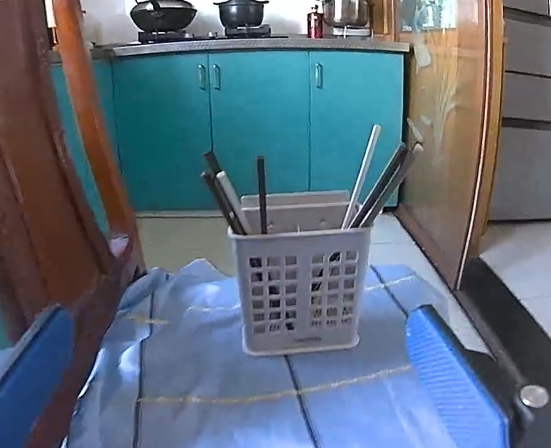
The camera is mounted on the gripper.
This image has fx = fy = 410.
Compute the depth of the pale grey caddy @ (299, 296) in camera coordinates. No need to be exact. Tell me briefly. Close to 0.42 meters.
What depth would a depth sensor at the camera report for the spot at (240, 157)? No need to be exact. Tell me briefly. Maybe 1.74 meters.
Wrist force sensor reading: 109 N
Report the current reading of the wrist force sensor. The wrist force sensor reads 109 N.
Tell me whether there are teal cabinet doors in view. Yes, there are teal cabinet doors in the background.
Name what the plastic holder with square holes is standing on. A blue cloth
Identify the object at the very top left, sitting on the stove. It is a dark, wok-like pan with a lid.
